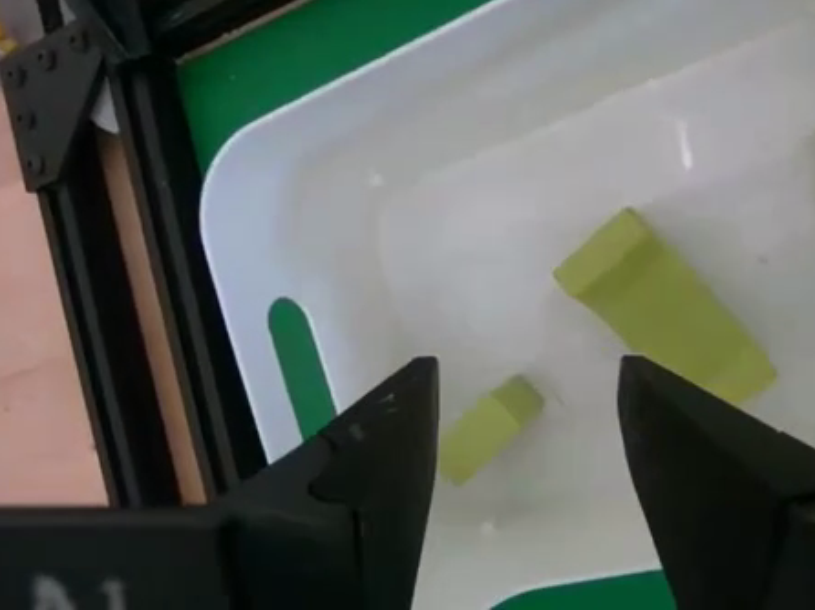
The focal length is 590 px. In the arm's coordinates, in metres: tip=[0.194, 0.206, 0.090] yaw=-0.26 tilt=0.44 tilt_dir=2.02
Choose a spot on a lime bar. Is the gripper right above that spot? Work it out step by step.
Lime bar: pixel (625, 274)
Going straight down, the gripper lands at: (595, 336)
Gap right in the picture ~ 0.011 m
Gap up in the picture ~ 0.021 m
Picture right, in the arm's axes = (cos(yaw), sin(yaw)) = (cos(-0.26), sin(-0.26)) = (0.966, -0.257)
Picture up, in the arm's axes = (-sin(yaw), cos(yaw)) = (0.257, 0.966)
Move = gap right * picture right + gap up * picture up = 0.011 * (0.966, -0.257) + 0.021 * (0.257, 0.966) = (0.016, 0.017) m
New position = tip + move = (0.194, 0.206) + (0.016, 0.017) = (0.210, 0.223) m
Length of the move = sqrt(0.016**2 + 0.017**2) = 0.023 m
Lined up (within 0.02 m)? 0.023 >= 0.02, so no
